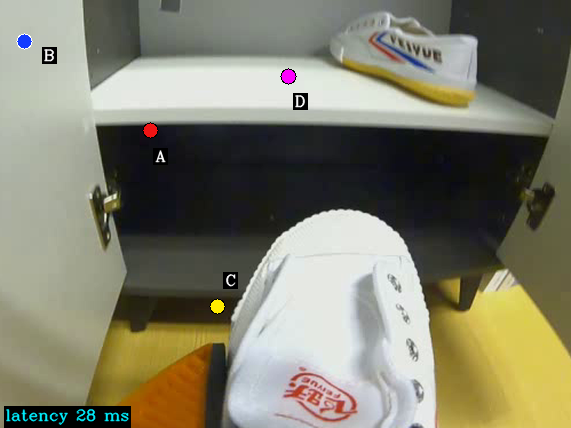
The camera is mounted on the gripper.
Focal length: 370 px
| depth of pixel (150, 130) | 20.6 in. |
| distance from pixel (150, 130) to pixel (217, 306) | 12.4 in. |
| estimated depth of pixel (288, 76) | 14.5 in. |
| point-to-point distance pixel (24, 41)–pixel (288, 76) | 11.1 in. |
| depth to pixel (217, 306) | 18.4 in. |
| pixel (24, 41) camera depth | 5.3 in. |
